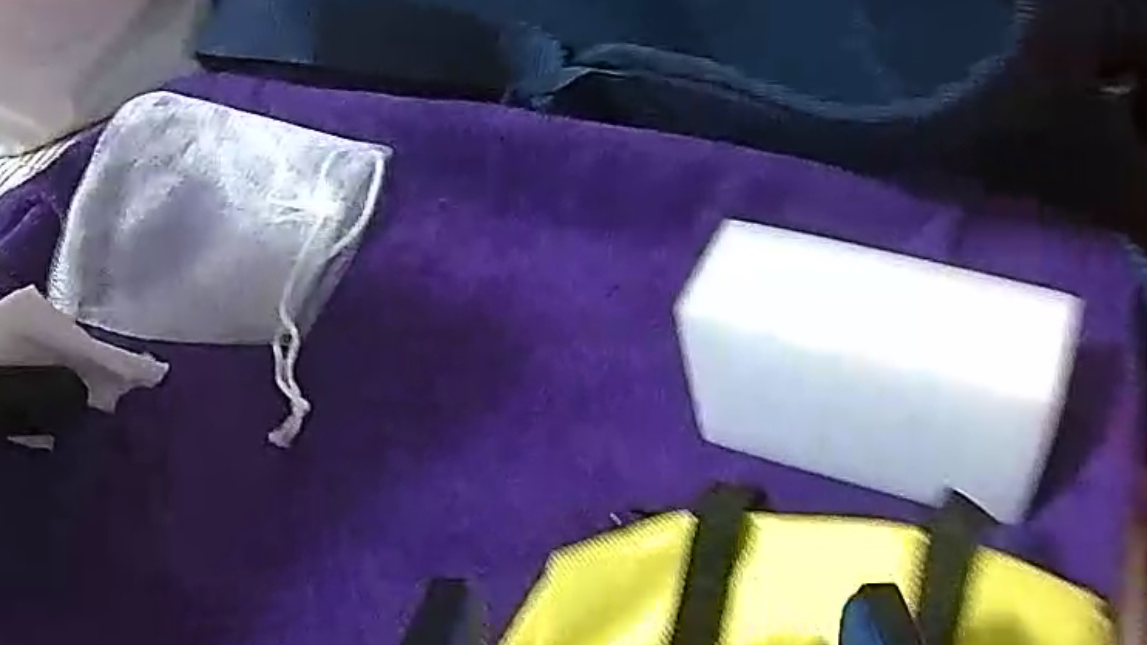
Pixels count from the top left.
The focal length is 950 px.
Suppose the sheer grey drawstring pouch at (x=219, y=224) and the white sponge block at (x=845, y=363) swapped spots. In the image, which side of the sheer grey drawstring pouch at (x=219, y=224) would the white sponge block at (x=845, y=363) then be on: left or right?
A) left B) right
A)
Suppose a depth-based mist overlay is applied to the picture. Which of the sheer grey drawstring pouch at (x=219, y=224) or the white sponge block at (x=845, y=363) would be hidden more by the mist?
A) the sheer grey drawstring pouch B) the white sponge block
A)
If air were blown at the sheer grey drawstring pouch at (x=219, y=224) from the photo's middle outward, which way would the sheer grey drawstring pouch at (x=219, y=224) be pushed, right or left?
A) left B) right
A)
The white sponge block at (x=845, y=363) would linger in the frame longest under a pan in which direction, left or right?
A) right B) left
A)
